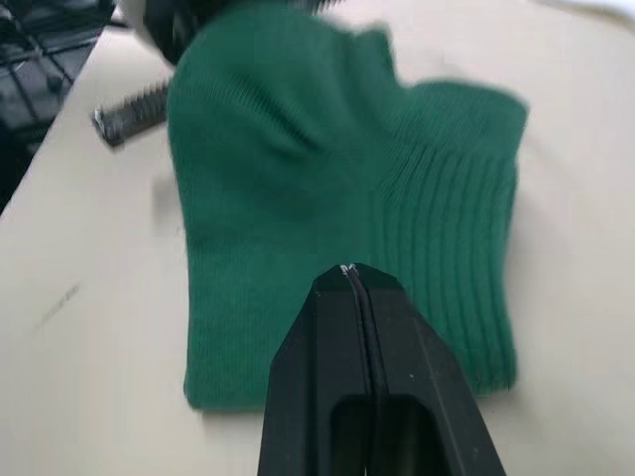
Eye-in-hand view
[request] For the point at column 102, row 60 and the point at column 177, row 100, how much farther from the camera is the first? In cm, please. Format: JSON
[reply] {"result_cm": 15.1}
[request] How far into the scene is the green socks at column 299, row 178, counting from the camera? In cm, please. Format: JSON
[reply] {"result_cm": 12.6}
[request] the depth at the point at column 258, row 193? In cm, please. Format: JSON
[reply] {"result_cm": 12.4}
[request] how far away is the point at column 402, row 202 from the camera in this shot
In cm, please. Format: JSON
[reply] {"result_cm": 12.1}
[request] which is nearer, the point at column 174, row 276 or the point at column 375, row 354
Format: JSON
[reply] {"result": "point at column 375, row 354"}
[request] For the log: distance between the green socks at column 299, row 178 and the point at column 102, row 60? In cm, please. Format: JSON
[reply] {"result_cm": 22.3}
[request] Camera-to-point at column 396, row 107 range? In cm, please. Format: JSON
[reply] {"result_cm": 14.2}
